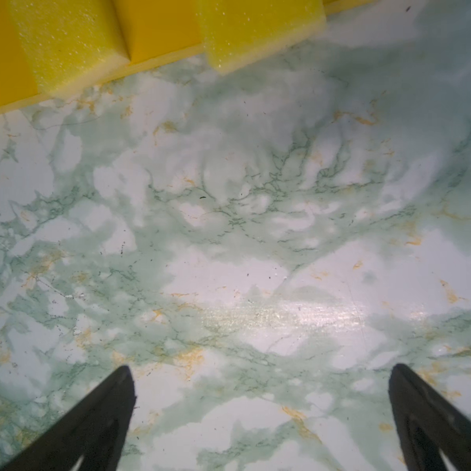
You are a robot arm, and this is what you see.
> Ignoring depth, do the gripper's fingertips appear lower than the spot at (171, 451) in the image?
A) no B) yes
A
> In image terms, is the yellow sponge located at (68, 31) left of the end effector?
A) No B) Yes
B
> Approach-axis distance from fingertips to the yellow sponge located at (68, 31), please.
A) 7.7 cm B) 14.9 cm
B
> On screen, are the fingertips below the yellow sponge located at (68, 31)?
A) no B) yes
B
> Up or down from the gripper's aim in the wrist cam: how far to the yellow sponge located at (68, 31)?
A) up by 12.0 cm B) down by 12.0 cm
A
